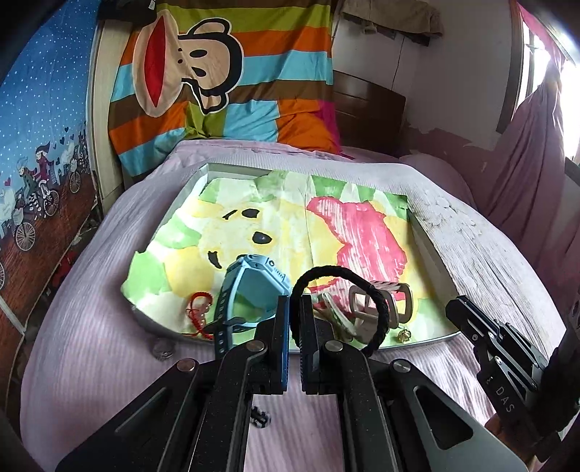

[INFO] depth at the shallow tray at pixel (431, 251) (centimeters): 28.7
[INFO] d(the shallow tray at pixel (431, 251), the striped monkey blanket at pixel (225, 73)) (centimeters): 131.3
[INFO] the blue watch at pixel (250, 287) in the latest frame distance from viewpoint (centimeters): 17.3
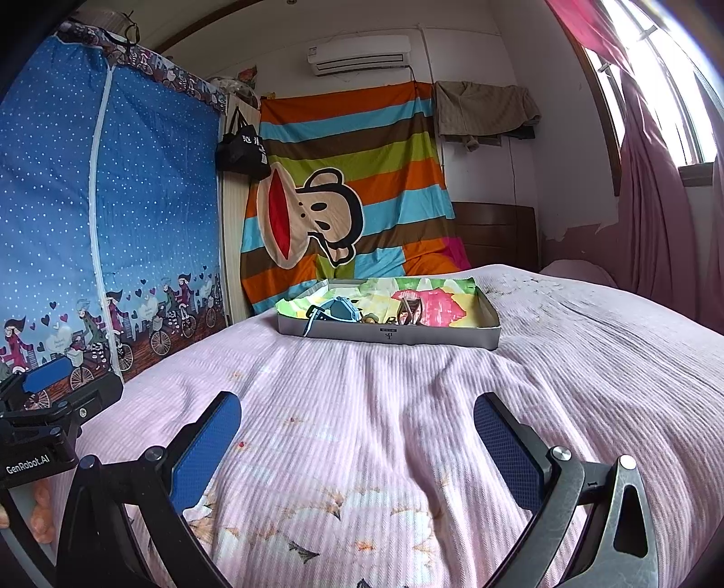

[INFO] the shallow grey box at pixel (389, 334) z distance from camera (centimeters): 38.9
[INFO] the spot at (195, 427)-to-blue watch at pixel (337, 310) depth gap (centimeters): 36.3
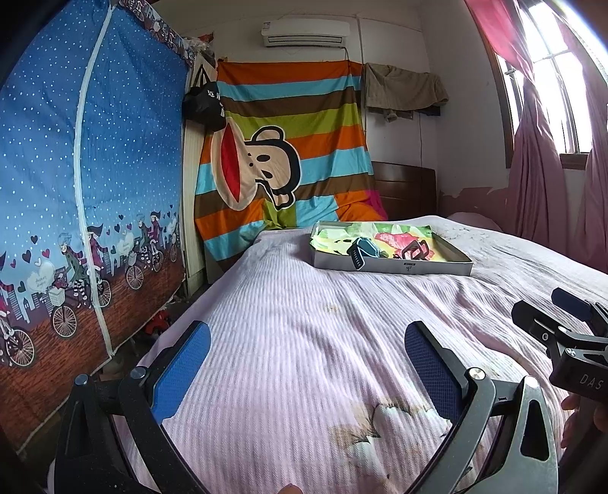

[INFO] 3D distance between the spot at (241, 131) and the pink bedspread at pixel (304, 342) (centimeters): 168.0
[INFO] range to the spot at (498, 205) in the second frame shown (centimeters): 161.6
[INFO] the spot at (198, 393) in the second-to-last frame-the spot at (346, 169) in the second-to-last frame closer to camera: spot at (198, 393) in the second-to-last frame
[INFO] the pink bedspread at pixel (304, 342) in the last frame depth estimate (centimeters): 20.4
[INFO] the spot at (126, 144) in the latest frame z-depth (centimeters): 59.3
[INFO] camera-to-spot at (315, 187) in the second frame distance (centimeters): 163.7
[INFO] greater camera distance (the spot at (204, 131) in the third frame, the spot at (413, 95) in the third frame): spot at (413, 95) in the third frame
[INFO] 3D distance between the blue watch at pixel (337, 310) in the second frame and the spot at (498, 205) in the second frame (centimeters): 171.1
